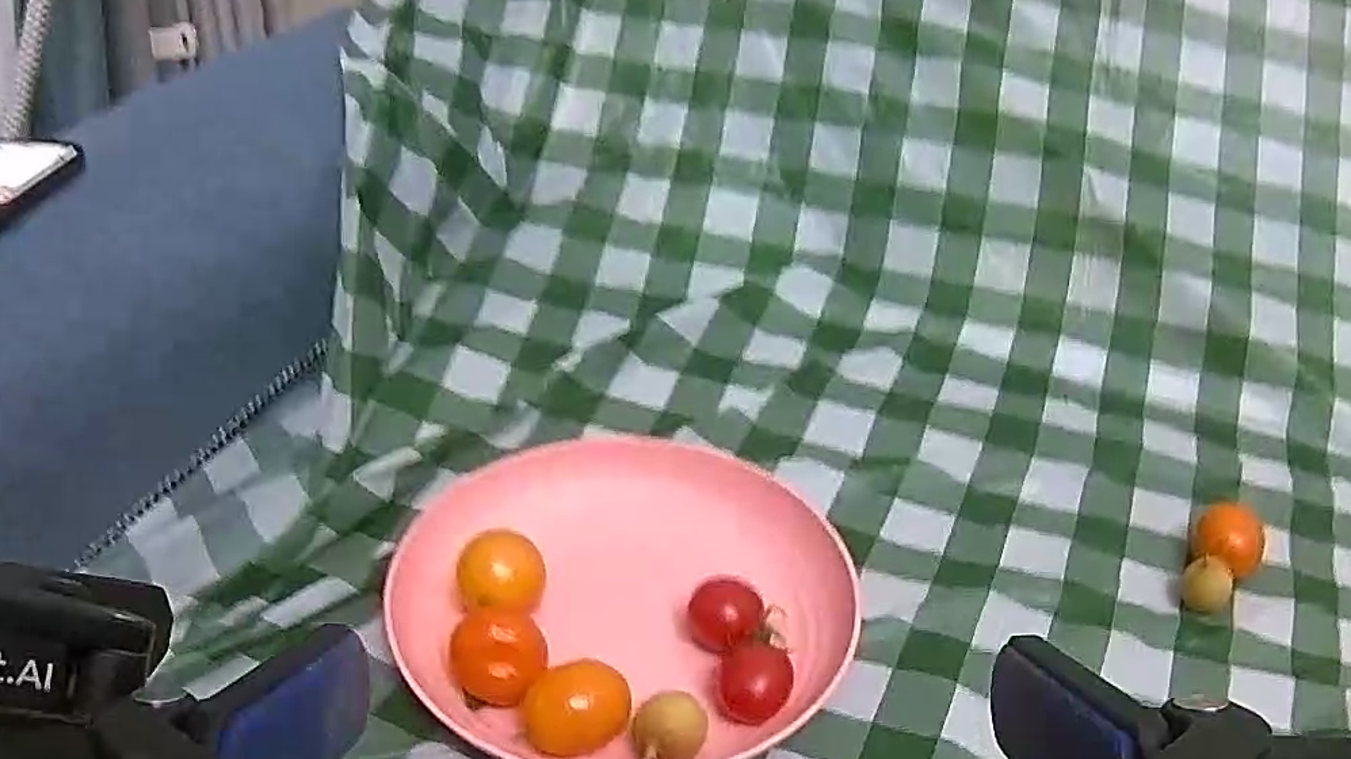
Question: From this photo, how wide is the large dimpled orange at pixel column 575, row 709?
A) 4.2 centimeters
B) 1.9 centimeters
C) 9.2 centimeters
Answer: A

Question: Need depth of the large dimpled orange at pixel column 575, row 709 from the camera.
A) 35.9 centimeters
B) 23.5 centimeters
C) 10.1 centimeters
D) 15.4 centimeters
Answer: A

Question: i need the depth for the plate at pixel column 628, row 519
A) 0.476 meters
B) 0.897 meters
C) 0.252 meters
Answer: A

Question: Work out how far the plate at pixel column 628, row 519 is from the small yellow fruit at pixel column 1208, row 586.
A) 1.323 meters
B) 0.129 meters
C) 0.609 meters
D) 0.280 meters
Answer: D

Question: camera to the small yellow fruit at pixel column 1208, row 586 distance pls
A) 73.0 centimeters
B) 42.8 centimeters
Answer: B

